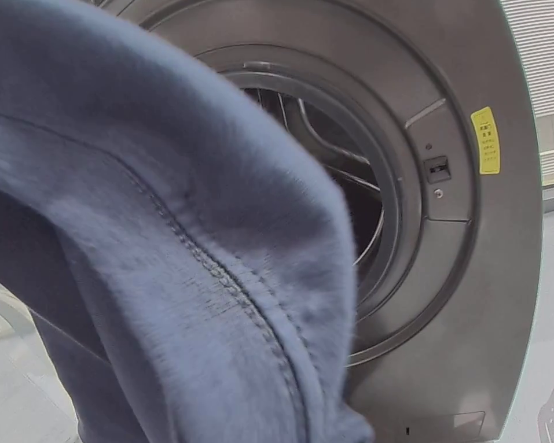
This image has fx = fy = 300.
[request] Is pixel 366,99 less than 20cm from the camera?
[reply] no
[request] Is pixel 375,323 in front of pixel 235,43, as seen from the camera?
[reply] no
[request] Which lies at a shorter distance from the camera: pixel 175,37 or pixel 383,267?
[reply] pixel 175,37
[request] Is pixel 366,89 more remote from the camera than pixel 294,118?
[reply] no
[request] Can you estimate how far pixel 375,323 is from pixel 366,89?
[reply] 24.9cm
